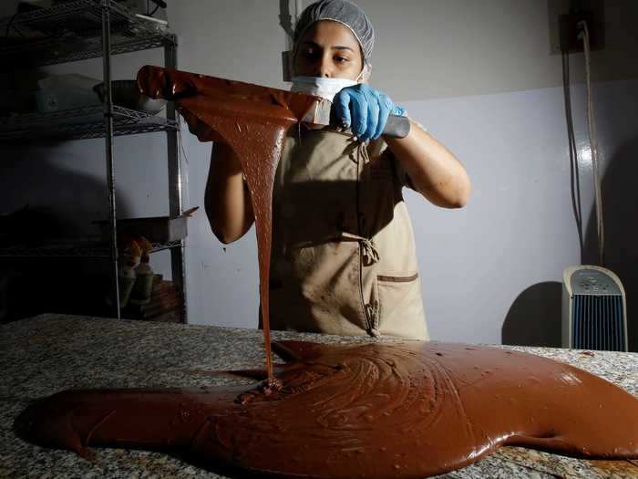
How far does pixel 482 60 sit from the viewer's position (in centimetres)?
211

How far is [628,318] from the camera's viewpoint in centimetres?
203

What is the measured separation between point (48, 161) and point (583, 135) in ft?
10.8

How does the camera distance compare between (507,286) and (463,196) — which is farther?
(507,286)

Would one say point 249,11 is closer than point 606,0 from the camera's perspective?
No

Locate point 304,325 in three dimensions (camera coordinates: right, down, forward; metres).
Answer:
(-0.05, 0.28, 1.34)

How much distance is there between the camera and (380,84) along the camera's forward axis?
2254mm

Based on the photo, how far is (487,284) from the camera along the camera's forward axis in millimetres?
2193

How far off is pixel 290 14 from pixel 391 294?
185cm

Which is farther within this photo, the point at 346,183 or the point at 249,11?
the point at 249,11

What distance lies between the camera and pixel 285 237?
1409 mm

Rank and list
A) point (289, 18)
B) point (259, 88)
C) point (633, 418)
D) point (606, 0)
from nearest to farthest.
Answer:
point (633, 418) < point (259, 88) < point (606, 0) < point (289, 18)

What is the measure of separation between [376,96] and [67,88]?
84.8 inches

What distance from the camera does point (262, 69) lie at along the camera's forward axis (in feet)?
8.03

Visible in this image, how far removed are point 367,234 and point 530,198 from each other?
3.93 ft

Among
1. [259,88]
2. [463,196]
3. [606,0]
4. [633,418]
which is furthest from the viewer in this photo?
[606,0]

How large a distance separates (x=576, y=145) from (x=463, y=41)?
763mm

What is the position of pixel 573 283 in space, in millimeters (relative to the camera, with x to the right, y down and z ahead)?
(1161, 199, 1895)

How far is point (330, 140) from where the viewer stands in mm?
1467

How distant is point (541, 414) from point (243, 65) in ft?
7.77

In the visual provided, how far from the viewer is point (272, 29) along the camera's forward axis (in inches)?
95.0

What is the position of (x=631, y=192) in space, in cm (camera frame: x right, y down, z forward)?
(150, -23, 199)

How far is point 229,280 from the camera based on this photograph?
8.50 feet
